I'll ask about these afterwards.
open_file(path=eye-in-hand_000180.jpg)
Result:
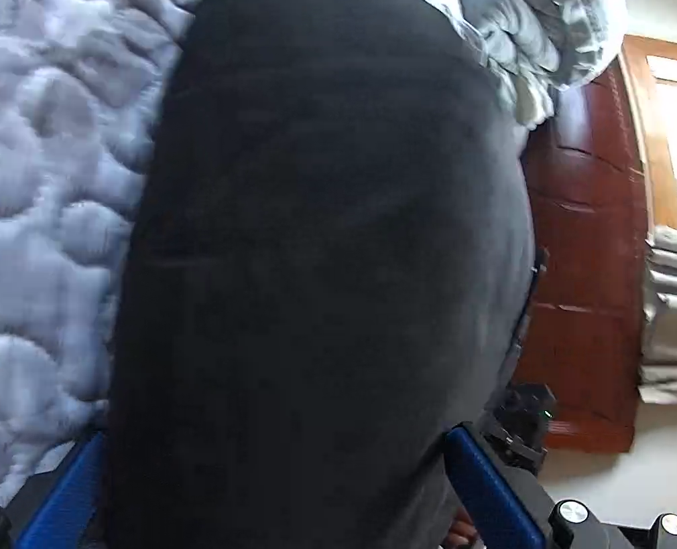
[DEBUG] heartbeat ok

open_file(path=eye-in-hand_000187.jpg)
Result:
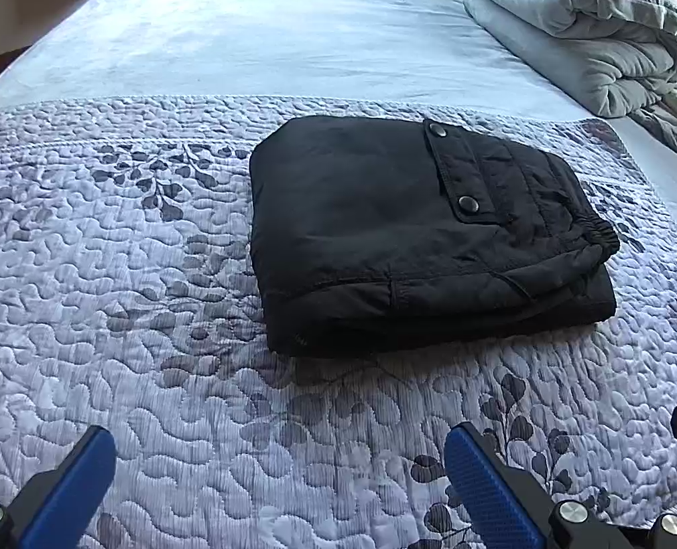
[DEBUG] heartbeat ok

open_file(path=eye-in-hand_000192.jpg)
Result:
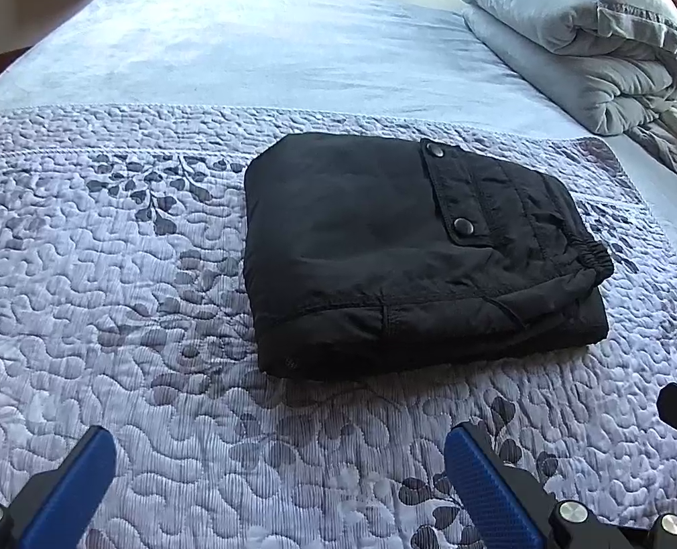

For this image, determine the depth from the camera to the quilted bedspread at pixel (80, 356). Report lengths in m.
The quilted bedspread at pixel (80, 356) sits about 0.267 m away.
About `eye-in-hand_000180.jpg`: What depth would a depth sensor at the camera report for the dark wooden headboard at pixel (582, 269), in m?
Estimated at 1.293 m.
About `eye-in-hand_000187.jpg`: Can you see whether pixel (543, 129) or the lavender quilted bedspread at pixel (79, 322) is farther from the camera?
Pixel (543, 129) is further.
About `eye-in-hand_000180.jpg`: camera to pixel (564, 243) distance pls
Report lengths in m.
I'd estimate 1.322 m.
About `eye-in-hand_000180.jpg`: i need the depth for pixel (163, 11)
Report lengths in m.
About 0.106 m from the camera.
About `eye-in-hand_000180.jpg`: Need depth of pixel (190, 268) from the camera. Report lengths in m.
Roughly 0.087 m.
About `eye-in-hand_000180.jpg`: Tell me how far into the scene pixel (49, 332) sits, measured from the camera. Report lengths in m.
Estimated at 0.079 m.
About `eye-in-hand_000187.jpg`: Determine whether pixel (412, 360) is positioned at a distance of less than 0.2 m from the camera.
No
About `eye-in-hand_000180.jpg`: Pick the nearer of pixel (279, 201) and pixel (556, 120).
That's pixel (279, 201).
